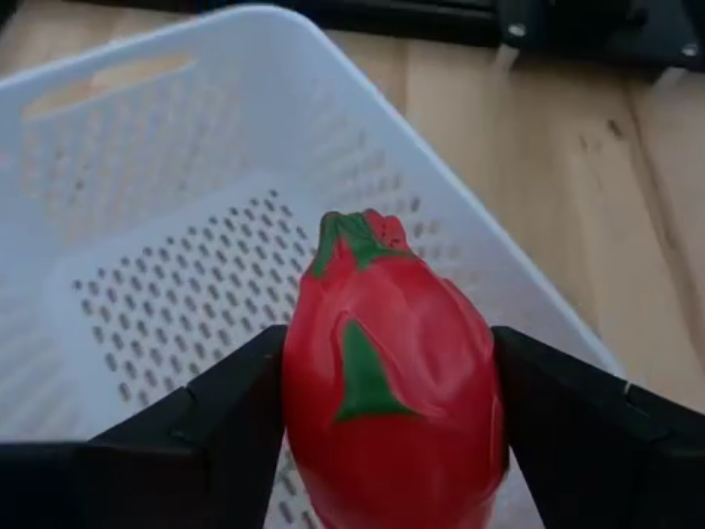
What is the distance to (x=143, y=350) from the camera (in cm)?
19.6

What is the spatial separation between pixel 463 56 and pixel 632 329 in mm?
193

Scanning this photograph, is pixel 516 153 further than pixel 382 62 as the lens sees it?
No

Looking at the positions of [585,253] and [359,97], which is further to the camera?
[585,253]

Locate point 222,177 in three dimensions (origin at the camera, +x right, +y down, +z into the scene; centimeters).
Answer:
(-6.3, -4.2, 23.1)

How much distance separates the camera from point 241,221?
22.9 cm

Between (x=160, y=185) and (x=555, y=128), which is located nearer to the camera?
(x=160, y=185)

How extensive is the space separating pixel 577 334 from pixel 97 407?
0.583ft

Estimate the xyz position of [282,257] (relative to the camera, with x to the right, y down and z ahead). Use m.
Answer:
(-0.033, -0.003, 0.222)

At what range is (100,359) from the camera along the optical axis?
0.636 ft

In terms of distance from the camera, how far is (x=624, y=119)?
292 millimetres

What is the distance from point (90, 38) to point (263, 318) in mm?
215

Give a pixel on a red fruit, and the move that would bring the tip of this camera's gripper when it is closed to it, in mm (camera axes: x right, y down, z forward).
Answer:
[391,385], offset (-2, 1, -28)

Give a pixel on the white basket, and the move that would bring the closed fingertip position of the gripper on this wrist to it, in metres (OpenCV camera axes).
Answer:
(34,178), offset (-0.132, -0.054, 0.072)

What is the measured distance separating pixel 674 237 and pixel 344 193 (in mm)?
180

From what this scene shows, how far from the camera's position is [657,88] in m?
0.308

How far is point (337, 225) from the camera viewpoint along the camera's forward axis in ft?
0.337

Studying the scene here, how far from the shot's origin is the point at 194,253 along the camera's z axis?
21.9 centimetres

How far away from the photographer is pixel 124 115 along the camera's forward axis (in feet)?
0.610
